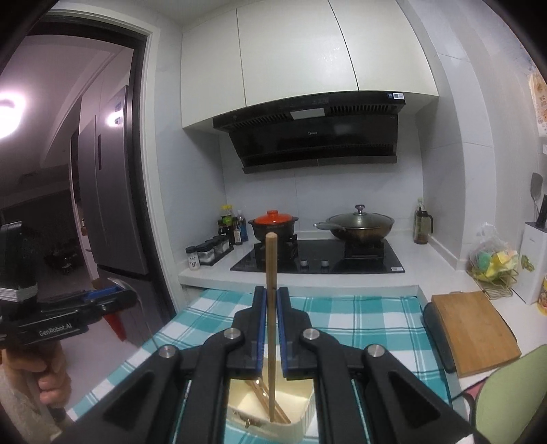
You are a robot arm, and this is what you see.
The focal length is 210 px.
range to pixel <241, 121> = 84.6 cm
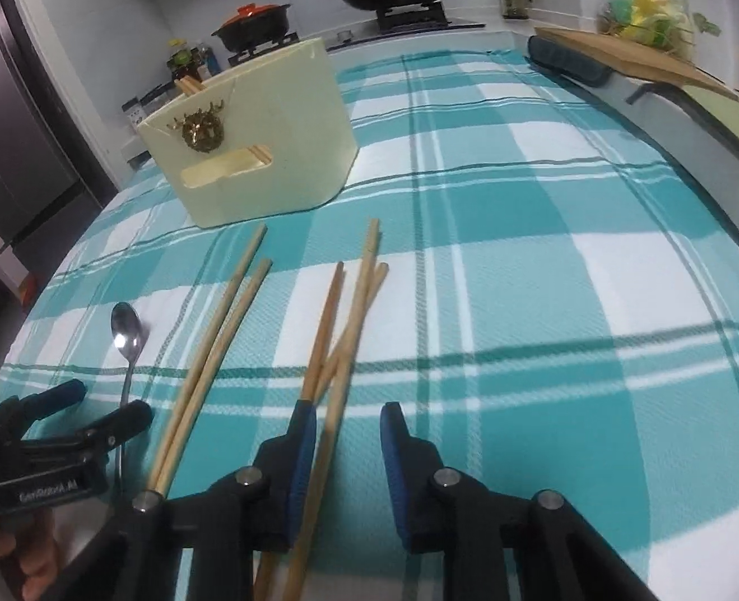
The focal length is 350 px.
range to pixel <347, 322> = 17.9 cm
